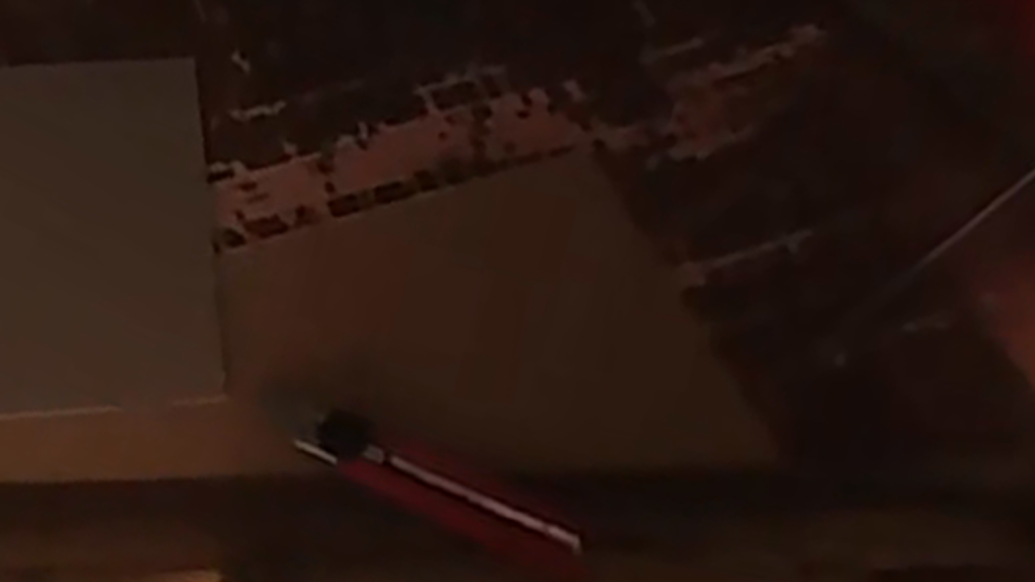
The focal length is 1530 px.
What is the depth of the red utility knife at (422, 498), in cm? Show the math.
Opposite edges: (303, 422), (580, 563)
Real size across the line of sight ~ 14.2 cm
Size in pixels = sqrt((580 - 303)**2 + (563 - 422)**2) = 311 px
Depth = focal length * real size / size in pixels = 1530 * 14.2 / 311 = 69.9 cm
